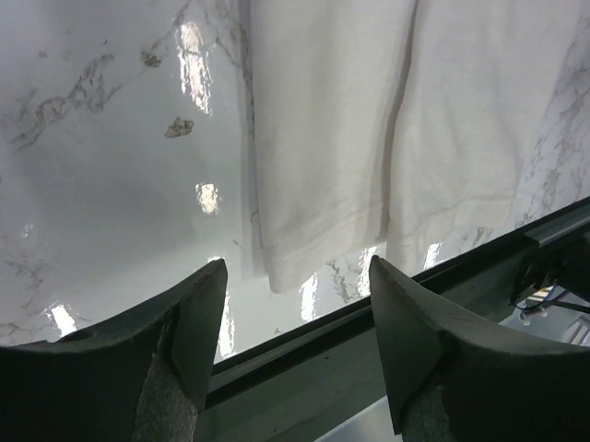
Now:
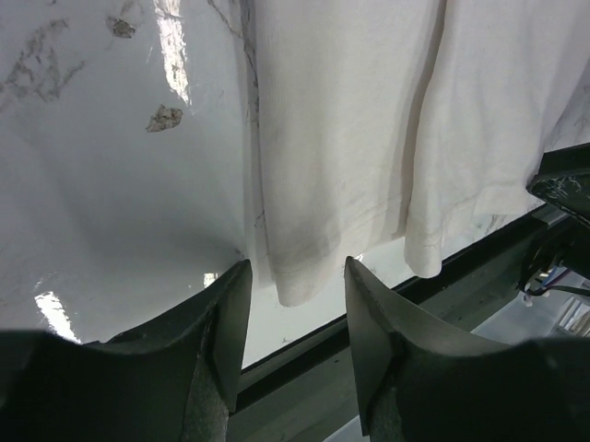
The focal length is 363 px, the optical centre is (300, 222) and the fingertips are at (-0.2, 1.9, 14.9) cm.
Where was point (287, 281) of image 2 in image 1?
[277, 270]
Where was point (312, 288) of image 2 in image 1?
[299, 278]
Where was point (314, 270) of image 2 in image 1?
[301, 261]
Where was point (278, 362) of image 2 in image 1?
[277, 352]
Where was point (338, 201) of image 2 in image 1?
[323, 203]
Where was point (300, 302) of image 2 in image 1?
[288, 289]
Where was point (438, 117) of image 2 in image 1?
[410, 134]
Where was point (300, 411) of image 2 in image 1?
[293, 404]
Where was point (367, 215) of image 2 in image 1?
[350, 218]
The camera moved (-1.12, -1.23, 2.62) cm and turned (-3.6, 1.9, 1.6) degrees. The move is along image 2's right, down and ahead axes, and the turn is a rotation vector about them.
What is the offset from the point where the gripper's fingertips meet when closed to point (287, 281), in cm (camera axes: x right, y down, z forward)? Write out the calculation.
In image 1: (277, 270)
Lens distortion: small
Without the rotation = (277, 270) rotated by (3.6, -1.9, -1.6) degrees = (266, 248)
Disparity in y = 248 - 281 = -33 px
Pixels from centre = 248 - 222 = 26 px
Depth = (focal length * move down - pixels from centre * move ahead) / disparity = (363 * (-1.23) - 26 * 2.62) / (-33) = (-446.49 - 68.12) / (-33) = -514.61 / (-33) = 15.6 cm
Right of the camera = (x - centre x) * depth / focal length = (287 - 300) * 15.6 / 363 = -0.6 cm
Down from the camera = (y - centre y) * depth / focal length = (281 - 222) * 15.6 / 363 = 2.5 cm
Offset = (right, down, depth) - fingertips = (-0.6, 2.5, 15.6) - (-0.2, 1.9, 14.9) = (-0.4, 0.6, 0.7) cm
Would the fingertips close on that exact spot? yes
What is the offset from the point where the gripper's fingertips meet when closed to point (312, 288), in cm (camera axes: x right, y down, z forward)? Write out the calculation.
In image 1: (299, 278)
Lens distortion: small
Without the rotation = (299, 278) rotated by (3.6, -1.9, -1.6) degrees = (288, 255)
Disparity in y = 255 - 288 = -33 px
Pixels from centre = 255 - 222 = 33 px
Depth = (focal length * move down - pixels from centre * move ahead) / disparity = (363 * (-1.23) - 33 * 2.62) / (-33) = (-446.49 - 86.46) / (-33) = -532.95 / (-33) = 16.2 cm
Right of the camera = (x - centre x) * depth / focal length = (312 - 300) * 16.2 / 363 = 0.5 cm
Down from the camera = (y - centre y) * depth / focal length = (288 - 222) * 16.2 / 363 = 2.9 cm
Offset = (right, down, depth) - fingertips = (0.5, 2.9, 16.2) - (-0.2, 1.9, 14.9) = (0.7, 1.0, 1.3) cm
Would the fingertips close on that exact spot? maybe
